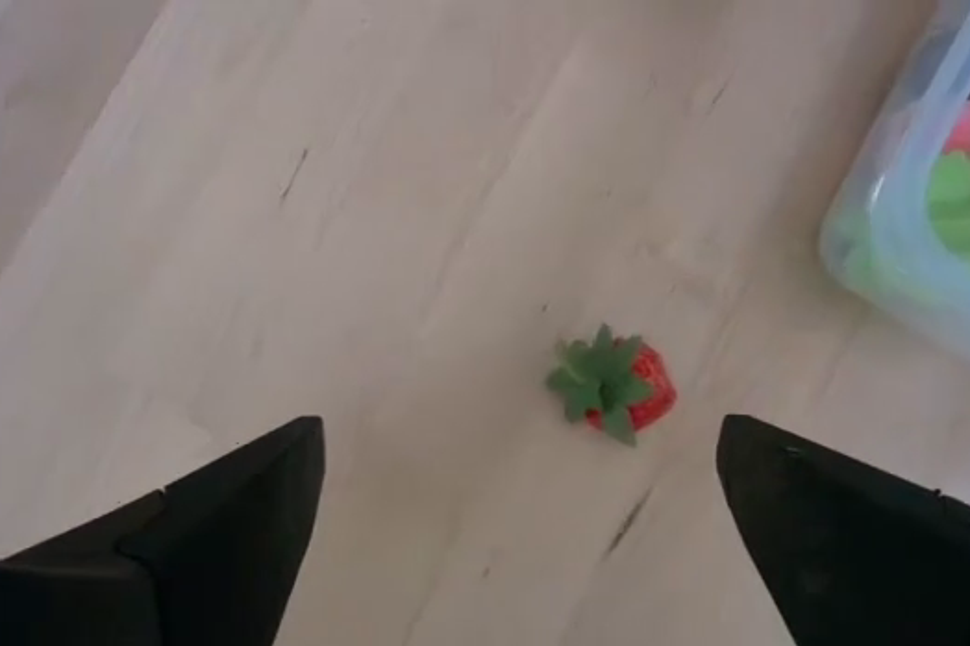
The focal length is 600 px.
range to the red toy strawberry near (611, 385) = 20.2 cm
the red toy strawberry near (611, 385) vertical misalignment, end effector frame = 2.8 cm down
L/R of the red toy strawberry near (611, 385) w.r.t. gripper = right
